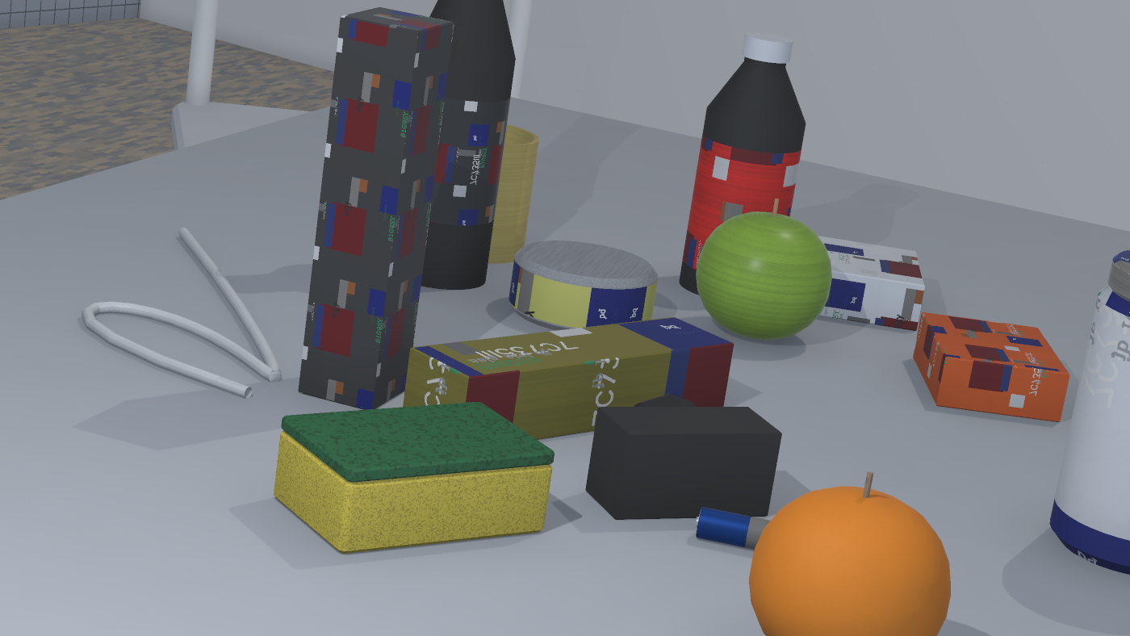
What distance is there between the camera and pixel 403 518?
98.4 centimetres

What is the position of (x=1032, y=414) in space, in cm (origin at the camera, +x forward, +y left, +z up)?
(129.5, -26.1, -5.4)

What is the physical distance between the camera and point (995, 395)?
1292 millimetres

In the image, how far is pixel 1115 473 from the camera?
3.510 feet

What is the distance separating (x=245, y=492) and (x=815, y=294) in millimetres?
437

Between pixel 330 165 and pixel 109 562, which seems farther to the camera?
pixel 330 165

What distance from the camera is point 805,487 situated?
1135 millimetres

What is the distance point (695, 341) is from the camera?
1.214m

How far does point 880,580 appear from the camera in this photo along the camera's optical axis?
887 millimetres

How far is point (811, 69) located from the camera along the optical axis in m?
4.788

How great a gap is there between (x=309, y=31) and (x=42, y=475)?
180.09 inches

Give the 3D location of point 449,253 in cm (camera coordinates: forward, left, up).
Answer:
(137.4, 6.8, 3.8)

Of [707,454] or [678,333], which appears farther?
[678,333]

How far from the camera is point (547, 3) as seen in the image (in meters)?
5.122

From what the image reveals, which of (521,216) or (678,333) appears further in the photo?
(521,216)

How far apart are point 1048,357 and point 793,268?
0.153m

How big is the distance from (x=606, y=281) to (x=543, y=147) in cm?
49.3
